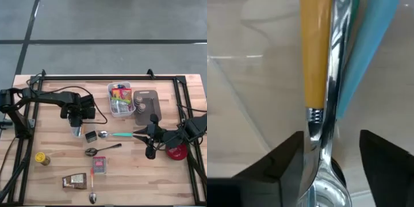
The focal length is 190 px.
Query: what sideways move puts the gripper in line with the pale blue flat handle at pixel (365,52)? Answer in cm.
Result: Right 1.3 centimeters
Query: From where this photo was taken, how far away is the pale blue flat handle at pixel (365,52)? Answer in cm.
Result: About 8.7 centimeters
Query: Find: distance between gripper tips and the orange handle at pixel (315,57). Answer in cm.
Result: About 4.8 centimeters
